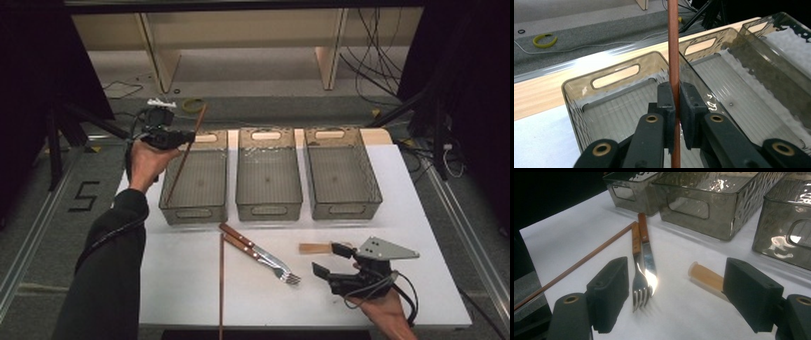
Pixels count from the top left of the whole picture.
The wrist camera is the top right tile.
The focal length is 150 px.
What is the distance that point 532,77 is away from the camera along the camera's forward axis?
0.32m

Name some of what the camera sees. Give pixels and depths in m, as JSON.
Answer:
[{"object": "stick", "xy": [673, 52], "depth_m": 0.095}]

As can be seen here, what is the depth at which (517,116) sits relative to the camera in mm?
264

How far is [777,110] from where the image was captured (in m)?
0.30

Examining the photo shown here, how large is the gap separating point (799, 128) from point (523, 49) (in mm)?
1650

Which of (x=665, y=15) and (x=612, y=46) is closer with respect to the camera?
(x=612, y=46)

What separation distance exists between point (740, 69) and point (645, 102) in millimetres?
231

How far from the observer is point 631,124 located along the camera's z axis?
0.26 meters

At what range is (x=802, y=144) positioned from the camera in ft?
0.91

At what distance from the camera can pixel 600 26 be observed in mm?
1451

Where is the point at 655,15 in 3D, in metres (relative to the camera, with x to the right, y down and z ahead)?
(-0.074, -0.755, 1.670)

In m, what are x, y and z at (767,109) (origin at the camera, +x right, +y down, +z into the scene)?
(0.217, 0.052, 0.311)

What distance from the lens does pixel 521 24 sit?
4.388 feet

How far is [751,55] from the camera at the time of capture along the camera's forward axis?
31.3cm

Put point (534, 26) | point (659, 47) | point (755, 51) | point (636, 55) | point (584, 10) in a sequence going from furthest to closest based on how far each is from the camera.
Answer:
point (584, 10)
point (534, 26)
point (659, 47)
point (636, 55)
point (755, 51)

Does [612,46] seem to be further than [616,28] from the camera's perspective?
No

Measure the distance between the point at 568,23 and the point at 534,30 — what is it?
0.897 feet

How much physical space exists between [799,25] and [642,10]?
62.51 inches
